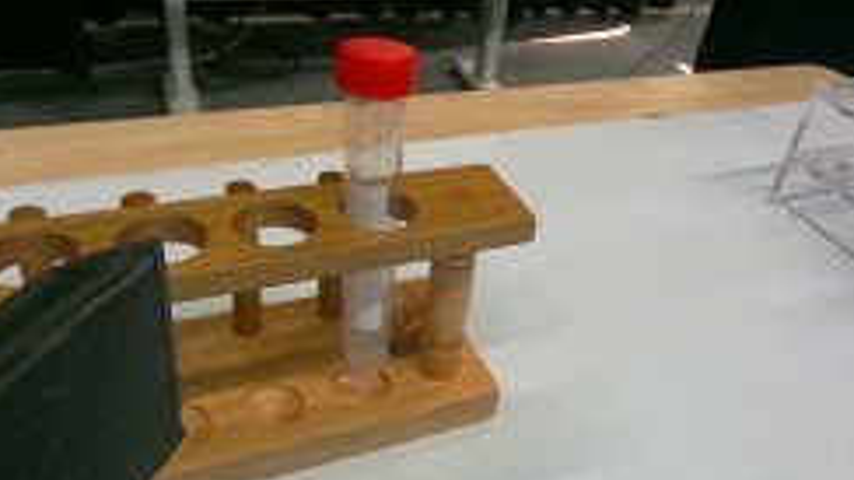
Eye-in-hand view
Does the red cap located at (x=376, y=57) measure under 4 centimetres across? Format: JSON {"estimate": true}
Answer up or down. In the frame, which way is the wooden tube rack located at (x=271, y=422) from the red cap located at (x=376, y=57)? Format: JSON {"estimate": "down"}
